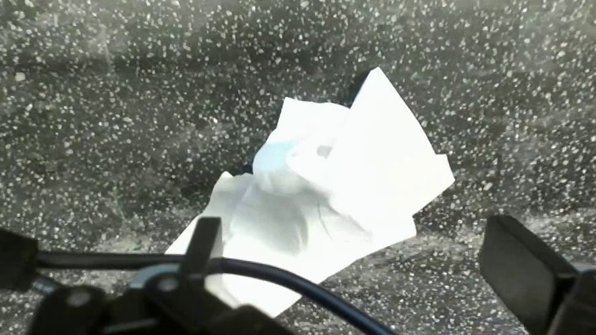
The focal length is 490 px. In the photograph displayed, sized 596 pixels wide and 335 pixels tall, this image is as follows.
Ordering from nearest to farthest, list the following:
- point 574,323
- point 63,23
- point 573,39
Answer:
point 574,323 < point 63,23 < point 573,39

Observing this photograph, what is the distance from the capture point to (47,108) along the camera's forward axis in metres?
0.251

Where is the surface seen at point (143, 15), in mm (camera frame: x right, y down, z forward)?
(-77, -76, 240)

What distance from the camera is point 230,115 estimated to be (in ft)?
0.861

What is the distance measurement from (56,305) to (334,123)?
181 mm

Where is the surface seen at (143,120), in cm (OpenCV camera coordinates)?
(-8.2, -2.5, 25.8)

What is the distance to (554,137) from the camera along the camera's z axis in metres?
0.286

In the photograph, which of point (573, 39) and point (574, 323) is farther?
point (573, 39)

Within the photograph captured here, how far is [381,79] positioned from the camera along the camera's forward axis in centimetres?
26.2

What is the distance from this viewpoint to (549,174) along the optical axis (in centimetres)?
29.4

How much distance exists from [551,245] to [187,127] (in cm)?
22.7

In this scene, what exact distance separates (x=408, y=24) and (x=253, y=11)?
79 millimetres

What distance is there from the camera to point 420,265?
30.7cm

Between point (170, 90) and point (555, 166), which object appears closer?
point (170, 90)

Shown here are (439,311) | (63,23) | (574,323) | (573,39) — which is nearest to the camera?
(574,323)

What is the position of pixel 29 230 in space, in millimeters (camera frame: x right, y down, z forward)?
(-154, 36, 273)

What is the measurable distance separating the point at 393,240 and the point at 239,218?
3.42 inches

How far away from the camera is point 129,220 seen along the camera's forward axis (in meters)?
0.277

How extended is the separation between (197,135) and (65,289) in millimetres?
166

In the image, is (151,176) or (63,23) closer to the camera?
(63,23)

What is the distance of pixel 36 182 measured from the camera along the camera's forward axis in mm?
264

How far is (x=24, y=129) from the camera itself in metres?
0.253
